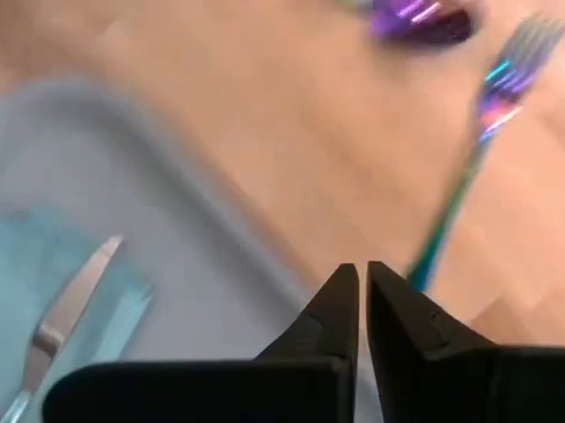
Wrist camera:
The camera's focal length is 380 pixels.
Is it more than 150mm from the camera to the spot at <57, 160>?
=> yes
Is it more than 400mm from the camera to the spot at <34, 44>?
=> no
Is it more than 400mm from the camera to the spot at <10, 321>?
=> no
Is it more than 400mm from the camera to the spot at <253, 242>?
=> no
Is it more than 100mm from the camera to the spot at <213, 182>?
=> yes
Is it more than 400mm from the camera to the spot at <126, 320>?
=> no
